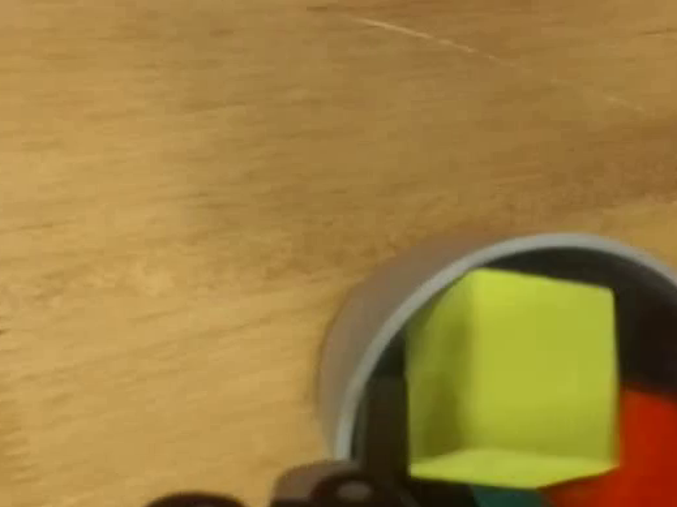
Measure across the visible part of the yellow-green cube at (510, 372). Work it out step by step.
Actual size ≈ 4.1 cm
Endpoints: (508, 272), (514, 491)
Size in the image = √((514 - 508)² + (491 - 272)²) = 219 px
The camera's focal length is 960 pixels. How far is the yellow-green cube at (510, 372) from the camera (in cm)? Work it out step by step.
Depth = focal length · actual size / size in the image = 960 · 4.1 / 219 = 18.0 cm
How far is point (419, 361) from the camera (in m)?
0.18
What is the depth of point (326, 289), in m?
0.23
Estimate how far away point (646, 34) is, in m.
0.24
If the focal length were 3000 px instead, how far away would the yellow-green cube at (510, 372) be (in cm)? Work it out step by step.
Depth = focal length · actual size / size in the image = 3000 · 4.1 / 219 = 56.2 cm
